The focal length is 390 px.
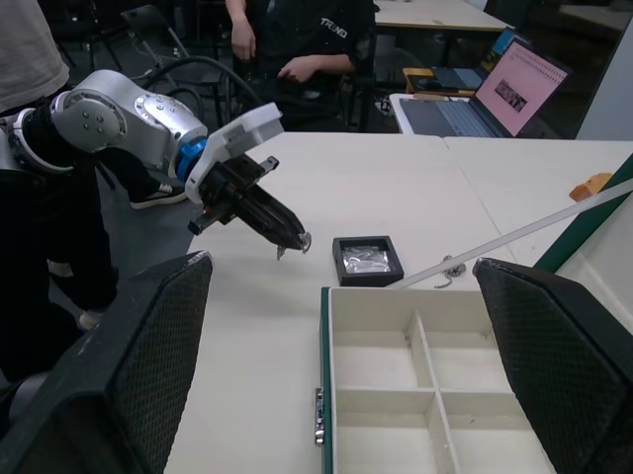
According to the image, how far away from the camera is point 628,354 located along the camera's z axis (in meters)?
0.061

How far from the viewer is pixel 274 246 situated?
0.460 metres

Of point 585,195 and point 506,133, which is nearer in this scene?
point 585,195

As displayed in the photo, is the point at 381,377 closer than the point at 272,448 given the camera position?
No

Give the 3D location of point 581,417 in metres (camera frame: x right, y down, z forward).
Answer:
(0.046, 0.031, 0.066)

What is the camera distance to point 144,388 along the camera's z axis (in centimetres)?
6.3

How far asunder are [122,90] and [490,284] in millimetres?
346

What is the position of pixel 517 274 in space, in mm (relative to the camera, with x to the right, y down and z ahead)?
(45, 8, 86)

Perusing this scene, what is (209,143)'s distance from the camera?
0.320 metres

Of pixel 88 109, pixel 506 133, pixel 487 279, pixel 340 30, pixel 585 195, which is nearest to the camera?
pixel 487 279

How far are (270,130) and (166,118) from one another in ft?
0.322

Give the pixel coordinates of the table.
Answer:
(430,14)

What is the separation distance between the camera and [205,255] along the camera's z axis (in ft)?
0.328

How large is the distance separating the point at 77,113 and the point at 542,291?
1.215 ft

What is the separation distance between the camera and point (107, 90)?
1.067 feet

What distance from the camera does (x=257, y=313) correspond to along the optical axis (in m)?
0.378

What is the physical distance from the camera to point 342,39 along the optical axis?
1.369 meters

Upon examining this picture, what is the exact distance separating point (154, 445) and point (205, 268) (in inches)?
1.69
